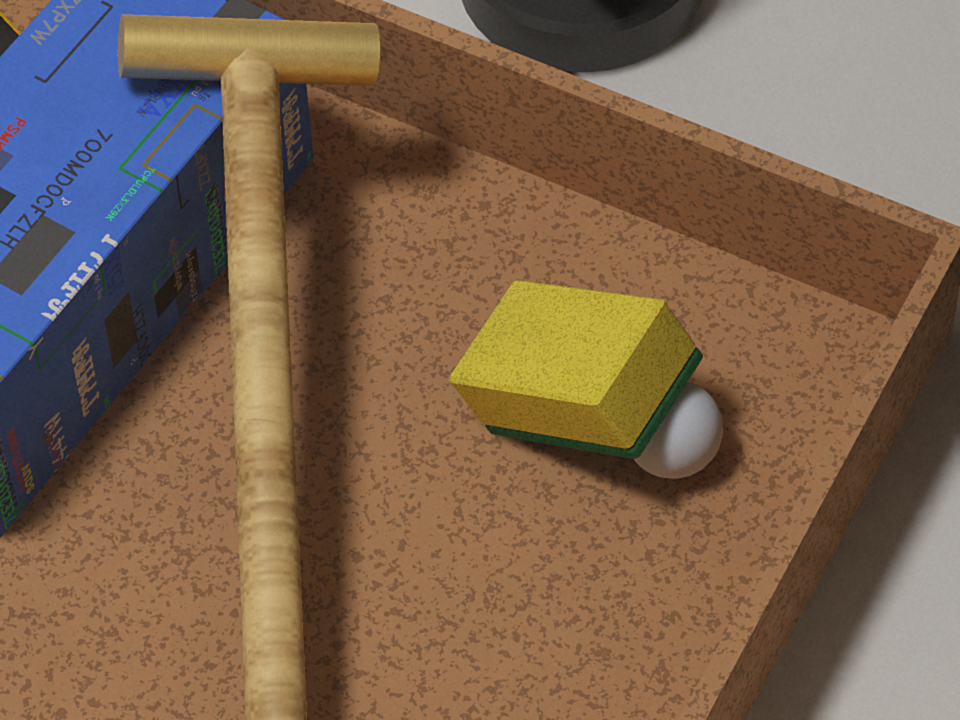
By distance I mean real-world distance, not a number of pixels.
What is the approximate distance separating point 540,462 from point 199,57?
228mm

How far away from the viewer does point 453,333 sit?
163.2 centimetres

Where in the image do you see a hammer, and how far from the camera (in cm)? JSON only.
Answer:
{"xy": [258, 297], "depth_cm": 152.8}

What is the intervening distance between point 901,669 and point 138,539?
0.329 meters

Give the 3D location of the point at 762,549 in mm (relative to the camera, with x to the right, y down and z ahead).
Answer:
(120, 81, 1568)

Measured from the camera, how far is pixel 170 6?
1613 mm

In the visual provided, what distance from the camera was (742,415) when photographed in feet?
5.266

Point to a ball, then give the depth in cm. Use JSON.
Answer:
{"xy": [685, 436], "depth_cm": 155.6}

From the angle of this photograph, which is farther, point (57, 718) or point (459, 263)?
point (459, 263)

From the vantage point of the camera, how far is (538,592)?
1558 millimetres

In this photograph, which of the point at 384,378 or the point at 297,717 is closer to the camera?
the point at 297,717

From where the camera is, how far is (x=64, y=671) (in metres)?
1.542

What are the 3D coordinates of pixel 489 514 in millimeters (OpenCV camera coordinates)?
(4, 66, 1580)

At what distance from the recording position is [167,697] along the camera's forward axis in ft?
5.034

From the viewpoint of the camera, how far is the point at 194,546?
5.165 feet

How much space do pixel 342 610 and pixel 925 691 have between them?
0.247m

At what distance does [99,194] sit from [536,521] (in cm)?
23.3

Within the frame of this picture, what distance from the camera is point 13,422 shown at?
1535 millimetres

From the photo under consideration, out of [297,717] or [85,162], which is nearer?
[297,717]
